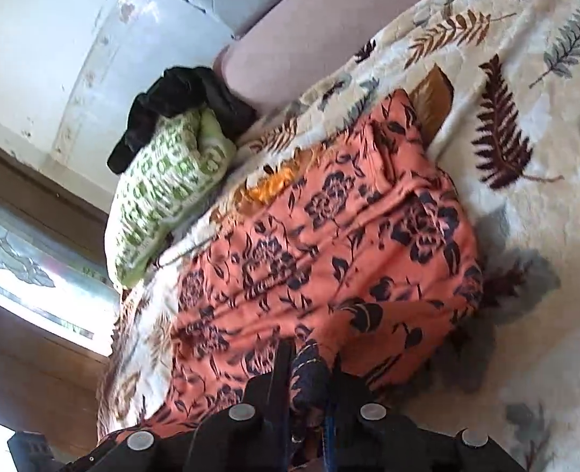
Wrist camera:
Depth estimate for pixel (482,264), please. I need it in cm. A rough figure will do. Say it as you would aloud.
twenty-three centimetres
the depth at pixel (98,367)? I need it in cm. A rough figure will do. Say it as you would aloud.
one hundred four centimetres
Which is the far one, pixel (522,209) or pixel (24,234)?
pixel (24,234)
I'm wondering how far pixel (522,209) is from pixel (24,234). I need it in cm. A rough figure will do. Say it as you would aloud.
one hundred fifty centimetres
